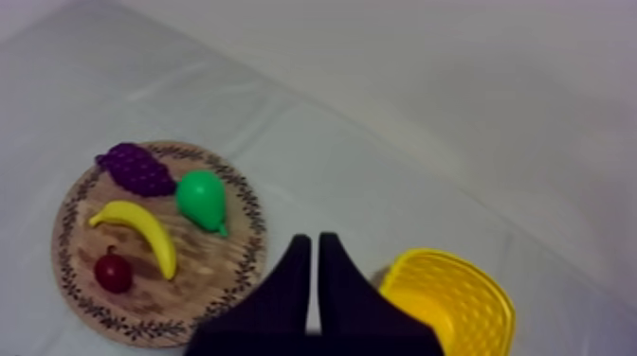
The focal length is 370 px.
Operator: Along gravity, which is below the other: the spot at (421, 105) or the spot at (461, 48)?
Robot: the spot at (421, 105)
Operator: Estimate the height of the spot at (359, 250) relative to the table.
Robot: approx. 0.0 cm
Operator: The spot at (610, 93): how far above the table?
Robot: approx. 28.9 cm
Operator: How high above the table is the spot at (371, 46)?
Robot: approx. 14.1 cm
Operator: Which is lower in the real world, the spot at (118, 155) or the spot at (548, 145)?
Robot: the spot at (118, 155)
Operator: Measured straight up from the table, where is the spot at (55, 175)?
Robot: approx. 0.0 cm
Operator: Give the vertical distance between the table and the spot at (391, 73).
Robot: approx. 11.7 cm
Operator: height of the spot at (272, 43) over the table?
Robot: approx. 6.2 cm
